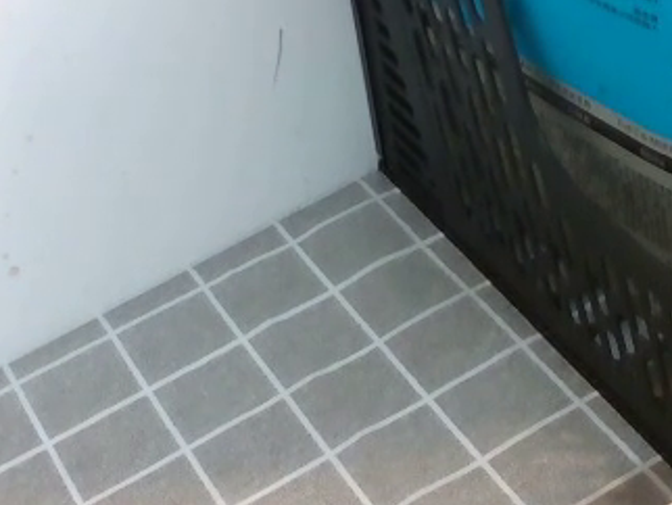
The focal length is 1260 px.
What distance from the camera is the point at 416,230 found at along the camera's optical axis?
63.6 centimetres

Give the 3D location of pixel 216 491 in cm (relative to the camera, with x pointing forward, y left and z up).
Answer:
(54.0, 5.2, -10.3)

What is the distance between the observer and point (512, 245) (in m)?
0.556

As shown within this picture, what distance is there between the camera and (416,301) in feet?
1.968

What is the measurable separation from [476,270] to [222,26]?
16.7 cm

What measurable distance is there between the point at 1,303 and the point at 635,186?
30.3cm

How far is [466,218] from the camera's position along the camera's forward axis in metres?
0.591

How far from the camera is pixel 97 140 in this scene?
1.938 feet

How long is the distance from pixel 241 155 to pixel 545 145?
0.202m

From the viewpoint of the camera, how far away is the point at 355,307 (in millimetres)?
605

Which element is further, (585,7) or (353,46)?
(353,46)

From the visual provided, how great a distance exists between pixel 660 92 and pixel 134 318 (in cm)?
29.9

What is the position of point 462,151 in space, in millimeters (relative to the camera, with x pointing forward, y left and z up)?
(561, -56, 45)

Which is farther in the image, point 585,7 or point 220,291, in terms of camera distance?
point 220,291

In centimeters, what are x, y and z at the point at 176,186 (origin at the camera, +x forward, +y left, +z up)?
(62.6, 7.9, 3.3)

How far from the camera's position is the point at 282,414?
0.564 metres

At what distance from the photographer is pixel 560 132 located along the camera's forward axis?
507mm

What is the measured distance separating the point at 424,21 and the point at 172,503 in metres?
0.232

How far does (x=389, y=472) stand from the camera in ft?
1.740

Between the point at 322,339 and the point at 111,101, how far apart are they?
0.148 m
